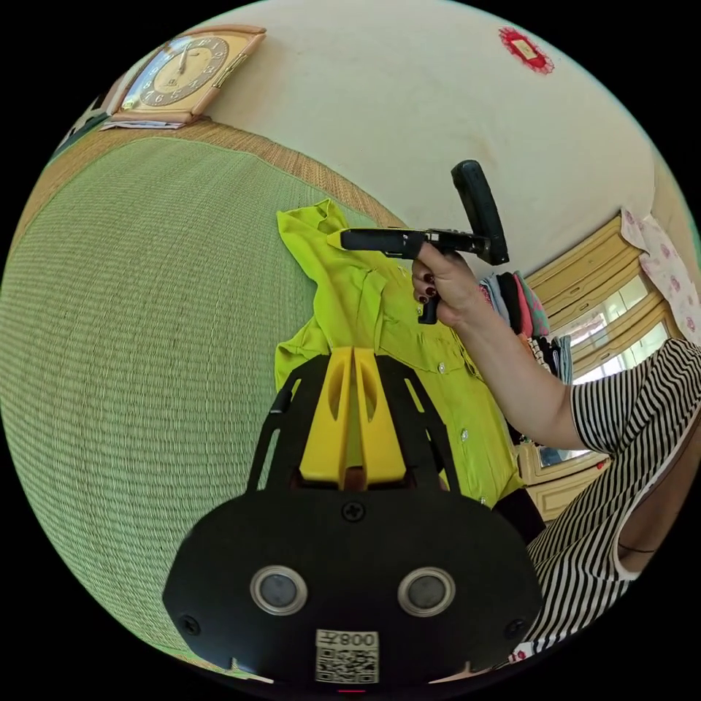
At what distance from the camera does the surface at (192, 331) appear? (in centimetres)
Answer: 16.1 cm, roughly.
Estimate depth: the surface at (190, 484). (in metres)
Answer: The surface at (190, 484) sits about 0.112 m away.
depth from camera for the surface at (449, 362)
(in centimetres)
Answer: About 48.4 cm from the camera.
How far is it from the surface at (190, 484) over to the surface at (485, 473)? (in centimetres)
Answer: Around 57.1 cm, point to point.
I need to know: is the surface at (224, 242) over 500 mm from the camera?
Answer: No
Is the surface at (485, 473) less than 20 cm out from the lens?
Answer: No
